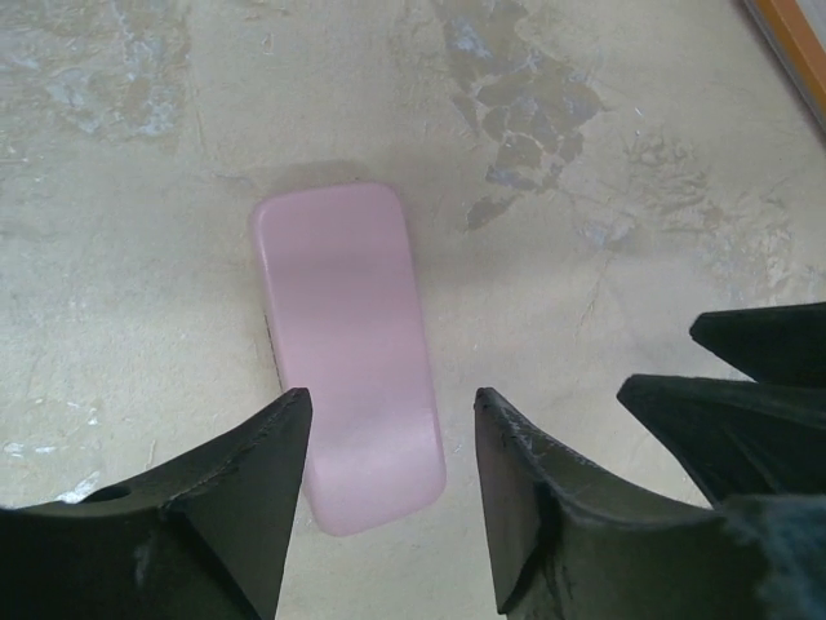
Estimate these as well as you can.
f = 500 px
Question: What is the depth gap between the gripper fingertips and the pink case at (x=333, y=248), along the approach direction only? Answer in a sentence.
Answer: Along the gripper's pointing direction, the pink case lies ahead of the fingertips by 0.09 meters.

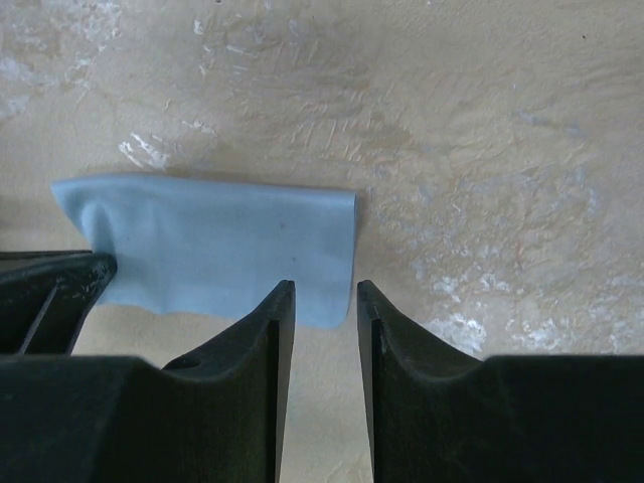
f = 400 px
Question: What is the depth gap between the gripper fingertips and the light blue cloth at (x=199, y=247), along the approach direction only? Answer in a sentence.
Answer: Along the gripper's pointing direction, the light blue cloth lies ahead of the fingertips by 0.03 meters.

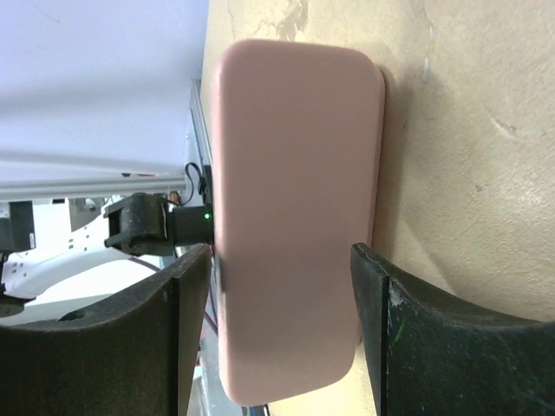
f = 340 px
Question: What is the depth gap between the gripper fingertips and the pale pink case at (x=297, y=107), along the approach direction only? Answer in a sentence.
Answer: Along the gripper's pointing direction, the pale pink case lies ahead of the fingertips by 0.04 meters.

